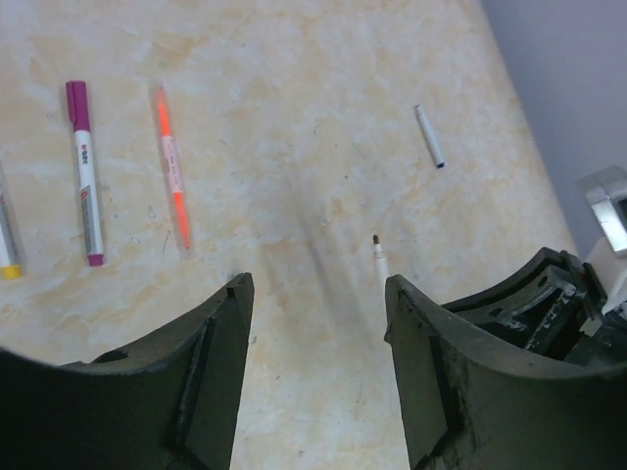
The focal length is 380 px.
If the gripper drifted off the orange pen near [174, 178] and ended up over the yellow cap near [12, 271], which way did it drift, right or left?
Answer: Left.
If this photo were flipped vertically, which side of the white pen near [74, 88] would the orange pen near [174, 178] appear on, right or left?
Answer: Right.
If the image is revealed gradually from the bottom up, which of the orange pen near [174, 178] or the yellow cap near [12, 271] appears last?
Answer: The orange pen.
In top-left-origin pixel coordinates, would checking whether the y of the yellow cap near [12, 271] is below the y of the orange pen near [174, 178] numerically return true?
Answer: No.
